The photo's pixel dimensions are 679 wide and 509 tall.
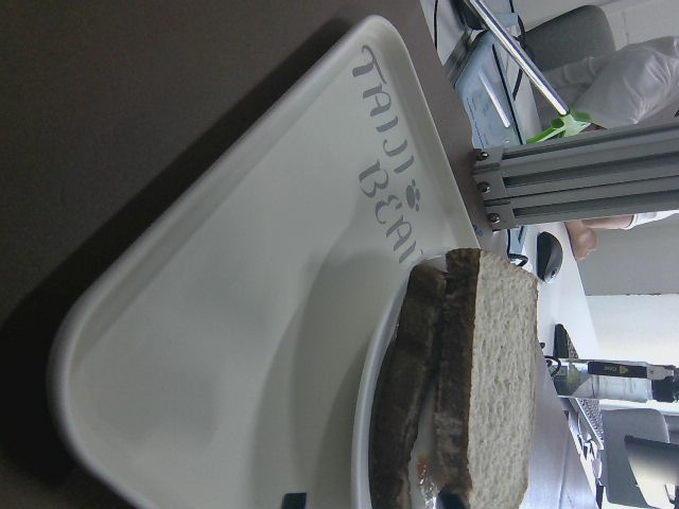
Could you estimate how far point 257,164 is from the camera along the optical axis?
20.3 cm

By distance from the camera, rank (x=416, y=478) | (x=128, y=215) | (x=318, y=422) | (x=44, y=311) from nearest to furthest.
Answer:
1. (x=44, y=311)
2. (x=128, y=215)
3. (x=416, y=478)
4. (x=318, y=422)

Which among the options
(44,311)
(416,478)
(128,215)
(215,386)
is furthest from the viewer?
(416,478)

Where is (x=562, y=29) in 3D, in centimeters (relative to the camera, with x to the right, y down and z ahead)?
(60.2, -61.7, 133.0)

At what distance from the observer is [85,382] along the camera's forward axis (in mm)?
134

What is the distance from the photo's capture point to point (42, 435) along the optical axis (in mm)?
129

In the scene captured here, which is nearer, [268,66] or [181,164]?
[181,164]

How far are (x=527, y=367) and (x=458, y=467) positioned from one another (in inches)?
3.93

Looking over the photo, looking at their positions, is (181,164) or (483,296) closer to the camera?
(181,164)

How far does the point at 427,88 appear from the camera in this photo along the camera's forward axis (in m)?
0.344

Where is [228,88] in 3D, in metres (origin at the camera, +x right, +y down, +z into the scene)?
(-0.044, -0.066, 0.193)

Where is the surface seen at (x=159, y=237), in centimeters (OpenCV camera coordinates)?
(-5.8, -0.7, 15.8)

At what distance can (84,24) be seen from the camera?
146mm

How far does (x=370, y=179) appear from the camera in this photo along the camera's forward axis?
27.6cm

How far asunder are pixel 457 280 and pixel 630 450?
2.945 ft

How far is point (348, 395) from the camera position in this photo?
0.243 m

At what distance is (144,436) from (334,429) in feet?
0.337

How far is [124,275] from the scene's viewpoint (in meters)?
0.144

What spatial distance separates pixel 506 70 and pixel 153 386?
831 mm

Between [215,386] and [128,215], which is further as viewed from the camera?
[215,386]

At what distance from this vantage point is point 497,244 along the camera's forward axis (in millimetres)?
438

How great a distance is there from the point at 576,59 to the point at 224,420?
1.448m
